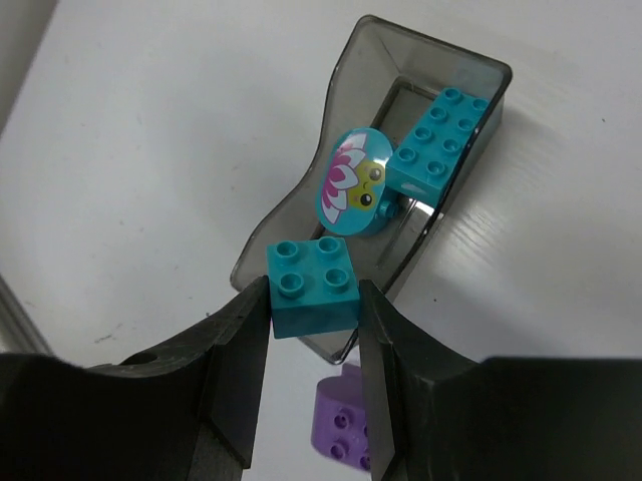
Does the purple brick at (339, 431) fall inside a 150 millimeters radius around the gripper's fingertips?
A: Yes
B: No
A: Yes
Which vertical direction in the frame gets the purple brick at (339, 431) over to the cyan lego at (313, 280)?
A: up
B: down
A: up
